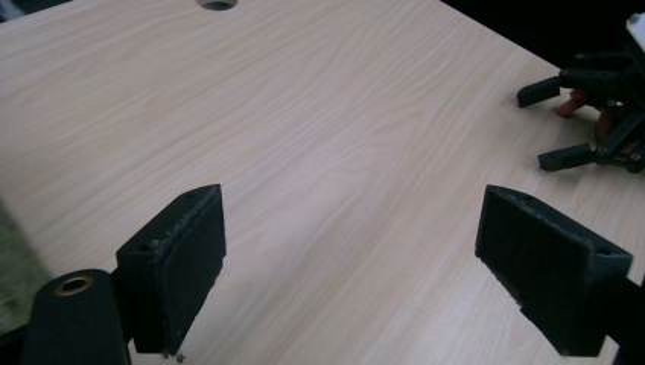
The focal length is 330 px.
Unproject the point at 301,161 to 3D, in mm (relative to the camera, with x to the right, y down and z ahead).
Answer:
(-18, -18, 290)

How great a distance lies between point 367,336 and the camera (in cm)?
22.5

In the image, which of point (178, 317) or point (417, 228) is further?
point (417, 228)

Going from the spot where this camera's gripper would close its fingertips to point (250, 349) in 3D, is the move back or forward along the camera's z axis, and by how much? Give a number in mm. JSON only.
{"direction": "forward", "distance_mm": 97}

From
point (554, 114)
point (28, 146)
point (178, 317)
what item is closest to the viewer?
point (178, 317)

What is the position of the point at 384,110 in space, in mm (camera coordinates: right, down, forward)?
(63, -75, 340)

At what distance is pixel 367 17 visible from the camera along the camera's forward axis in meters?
0.422

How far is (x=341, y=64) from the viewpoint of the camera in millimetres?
367

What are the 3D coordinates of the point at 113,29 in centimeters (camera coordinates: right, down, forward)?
(-22.2, -16.2, 34.7)

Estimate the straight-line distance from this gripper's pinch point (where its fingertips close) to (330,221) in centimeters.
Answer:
15.3

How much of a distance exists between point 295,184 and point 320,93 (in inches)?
4.45

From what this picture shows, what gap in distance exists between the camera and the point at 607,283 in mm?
63

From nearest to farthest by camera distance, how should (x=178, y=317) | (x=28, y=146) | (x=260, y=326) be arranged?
(x=178, y=317) < (x=260, y=326) < (x=28, y=146)

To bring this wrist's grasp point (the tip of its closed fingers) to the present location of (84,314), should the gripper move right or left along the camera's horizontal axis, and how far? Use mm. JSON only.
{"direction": "left", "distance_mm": 48}

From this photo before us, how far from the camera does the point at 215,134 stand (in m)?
0.292

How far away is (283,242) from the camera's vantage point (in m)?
0.250

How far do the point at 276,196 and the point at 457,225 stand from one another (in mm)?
155

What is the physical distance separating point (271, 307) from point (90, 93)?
0.830ft

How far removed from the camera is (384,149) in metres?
0.312

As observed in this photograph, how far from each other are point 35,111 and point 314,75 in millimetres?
252

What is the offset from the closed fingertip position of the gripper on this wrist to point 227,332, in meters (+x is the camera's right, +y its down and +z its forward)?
(-0.071, 0.090, 0.100)

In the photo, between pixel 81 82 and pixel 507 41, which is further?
pixel 507 41

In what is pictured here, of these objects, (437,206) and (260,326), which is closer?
(260,326)

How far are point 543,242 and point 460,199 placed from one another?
235mm

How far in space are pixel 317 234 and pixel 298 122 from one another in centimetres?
11.5

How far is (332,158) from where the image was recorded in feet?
0.974

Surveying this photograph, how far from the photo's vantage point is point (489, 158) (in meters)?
0.327
